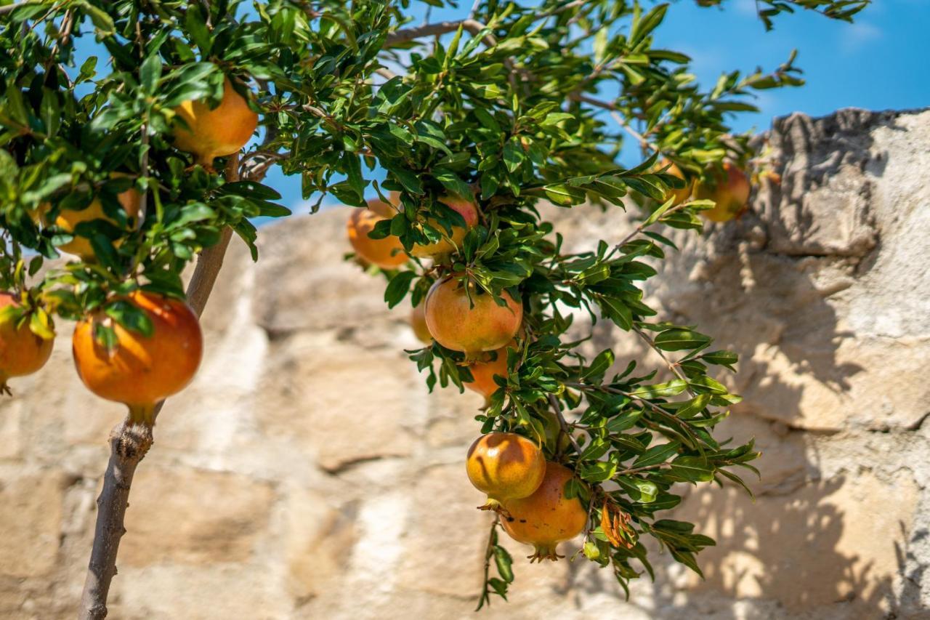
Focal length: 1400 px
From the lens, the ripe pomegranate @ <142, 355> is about 92.5 centimeters away.
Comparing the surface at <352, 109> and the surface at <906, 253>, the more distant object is the surface at <906, 253>.
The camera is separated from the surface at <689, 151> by 136.3 centimeters.
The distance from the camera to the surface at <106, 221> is 93.5 centimeters.
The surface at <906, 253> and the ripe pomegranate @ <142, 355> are 79.5 centimeters apart.
